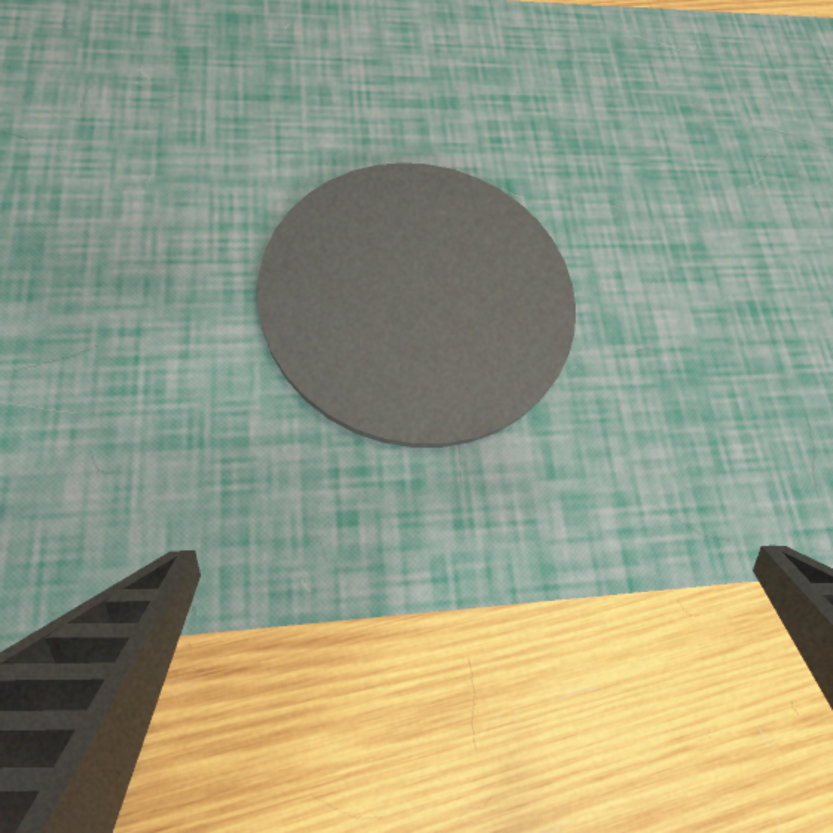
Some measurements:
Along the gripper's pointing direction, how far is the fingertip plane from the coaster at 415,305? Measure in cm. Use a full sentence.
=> Only counting the approach direction, the coaster at 415,305 is forward of the fingertip plane by 10.9 cm.
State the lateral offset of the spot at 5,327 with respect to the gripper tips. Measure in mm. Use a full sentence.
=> The lateral offset of the spot at 5,327 from the gripper fingertips is 124 mm to the left.
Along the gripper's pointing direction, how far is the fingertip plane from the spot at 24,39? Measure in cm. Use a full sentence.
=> Along where the gripper points, the separation between its tips and the spot at 24,39 is 17.4 cm.
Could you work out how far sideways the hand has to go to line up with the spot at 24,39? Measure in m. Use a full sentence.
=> The TCP must translate sideways to align with the spot at 24,39, by 0.140 m to the left.
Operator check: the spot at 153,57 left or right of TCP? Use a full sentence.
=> Measured against the claw, the spot at 153,57 lies left.
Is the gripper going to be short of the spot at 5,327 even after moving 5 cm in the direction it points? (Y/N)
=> Y
